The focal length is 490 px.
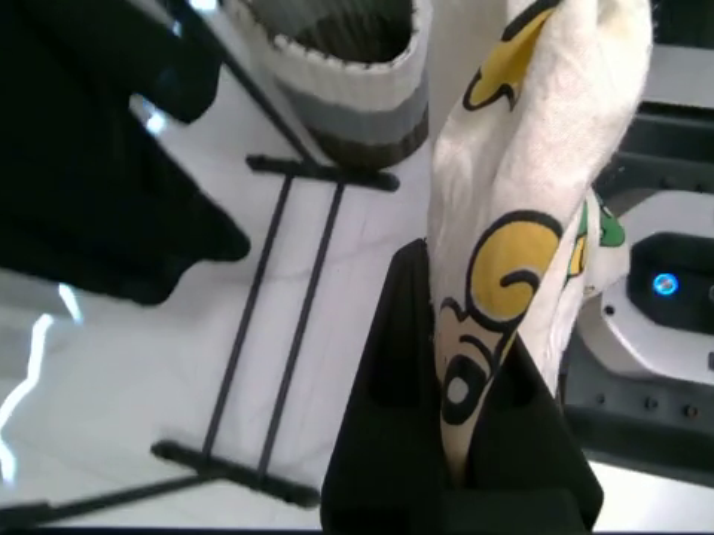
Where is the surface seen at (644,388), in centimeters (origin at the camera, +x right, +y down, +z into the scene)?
(20.6, 8.7, 33.0)

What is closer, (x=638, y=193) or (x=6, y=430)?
(x=638, y=193)

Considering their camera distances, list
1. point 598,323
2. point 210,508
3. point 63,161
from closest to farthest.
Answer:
point 598,323 < point 63,161 < point 210,508

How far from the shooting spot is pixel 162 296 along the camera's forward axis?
84.6 centimetres

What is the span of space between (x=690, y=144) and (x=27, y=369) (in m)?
1.50

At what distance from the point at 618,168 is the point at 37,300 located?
137.4 centimetres

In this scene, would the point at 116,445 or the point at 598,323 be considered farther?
the point at 116,445

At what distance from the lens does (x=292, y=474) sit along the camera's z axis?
3.399ft

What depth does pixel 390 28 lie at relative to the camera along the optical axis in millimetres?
1122

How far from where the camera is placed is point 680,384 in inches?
12.55

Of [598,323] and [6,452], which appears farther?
[6,452]

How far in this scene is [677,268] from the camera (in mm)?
348

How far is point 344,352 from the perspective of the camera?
3.556 feet

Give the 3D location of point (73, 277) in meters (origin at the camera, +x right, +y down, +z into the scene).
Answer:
(-0.414, 0.014, 0.735)

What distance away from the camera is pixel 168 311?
4.067 feet

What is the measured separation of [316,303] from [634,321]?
0.86 m

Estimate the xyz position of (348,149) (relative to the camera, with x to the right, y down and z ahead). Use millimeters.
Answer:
(-16, -261, 1076)

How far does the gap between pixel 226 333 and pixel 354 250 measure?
0.36 metres

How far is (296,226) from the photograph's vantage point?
3.950ft

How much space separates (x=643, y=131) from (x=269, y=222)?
0.97m

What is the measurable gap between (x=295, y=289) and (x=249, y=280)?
124 millimetres

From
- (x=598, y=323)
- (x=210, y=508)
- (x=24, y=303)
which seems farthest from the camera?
(x=24, y=303)

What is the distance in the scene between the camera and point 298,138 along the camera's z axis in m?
1.11
